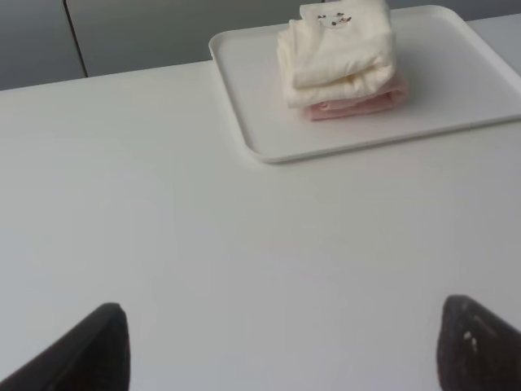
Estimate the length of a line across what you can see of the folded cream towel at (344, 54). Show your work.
Physical size ~ 12.9 cm
Endpoints: (278, 63), (394, 48)
Apparent size = sqrt((394 - 278)**2 + (63 - 48)**2) = 117 px
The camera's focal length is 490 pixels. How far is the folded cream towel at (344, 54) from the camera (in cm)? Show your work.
Distance from the camera = focal length * physical size / apparent size = 490 * 12.9 / 117 = 54.0 cm
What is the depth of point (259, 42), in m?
0.715
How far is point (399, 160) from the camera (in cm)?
56.0
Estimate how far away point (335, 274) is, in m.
0.454
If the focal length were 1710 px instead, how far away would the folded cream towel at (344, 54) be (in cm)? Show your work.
Distance from the camera = focal length * physical size / apparent size = 1710 * 12.9 / 117 = 188.5 cm
